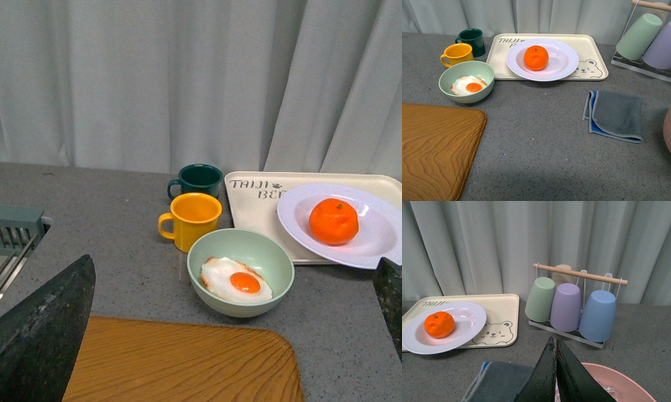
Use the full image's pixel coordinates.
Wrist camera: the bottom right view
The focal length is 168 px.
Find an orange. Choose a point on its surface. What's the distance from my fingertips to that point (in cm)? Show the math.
Where the fingertips would meet: pixel (549, 341), depth: about 10.0 cm
Orange: pixel (439, 324), depth: about 42.9 cm
Forward = object depth - fingertip depth = 42.9 - 10.0 = 32.9 cm
Right of the fingertips: about -25.9 cm
Down from the fingertips: about 3.1 cm
Distance = sqrt(forward^2 + right^2 + down^2) = sqrt(32.9^2 + (-25.9)^2 + 3.1^2) = 42.0 cm
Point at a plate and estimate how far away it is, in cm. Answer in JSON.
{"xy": [465, 327], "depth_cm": 49.3}
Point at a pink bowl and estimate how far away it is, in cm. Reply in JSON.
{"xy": [620, 385], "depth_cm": 25.4}
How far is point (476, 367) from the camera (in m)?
0.383
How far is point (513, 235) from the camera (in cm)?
51.0
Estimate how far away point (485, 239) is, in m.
0.512
